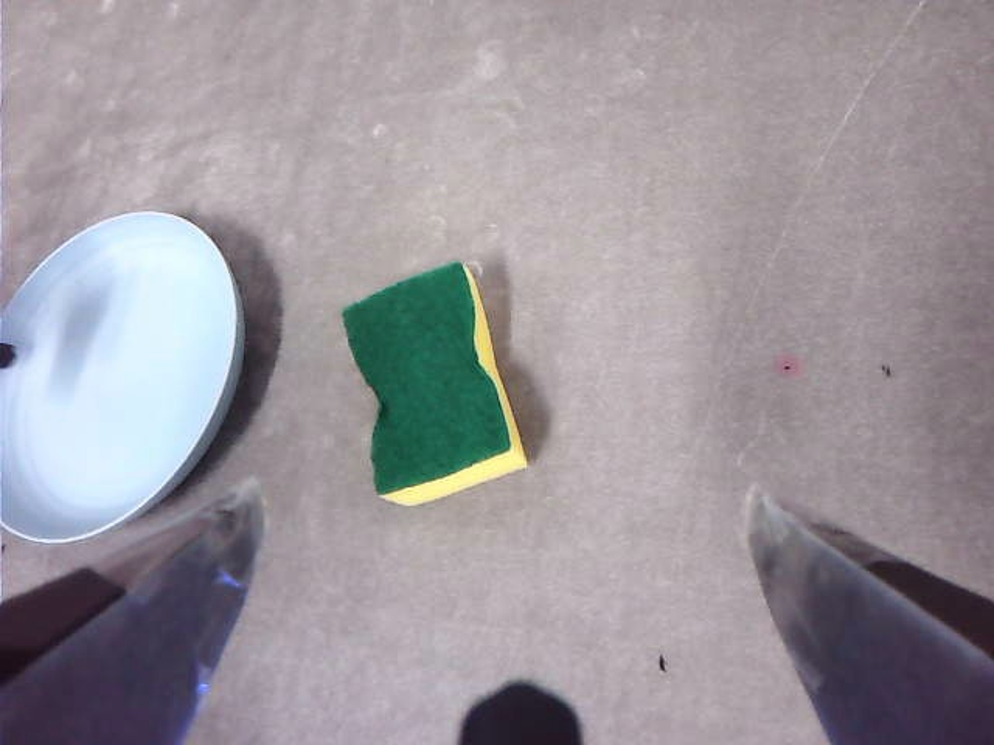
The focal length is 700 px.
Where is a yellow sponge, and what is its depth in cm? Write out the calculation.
Pixel: (438, 384)
Edges: (398, 282), (456, 491)
Apparent size = sqrt((456 - 398)^2 + (491 - 282)^2) = 217 px
True size ≈ 10.4 cm
Depth = focal length * true size / apparent size = 700 * 10.4 / 217 = 33.5 cm
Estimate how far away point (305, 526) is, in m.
0.356
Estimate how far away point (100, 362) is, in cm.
43.5
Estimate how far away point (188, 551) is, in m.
0.102
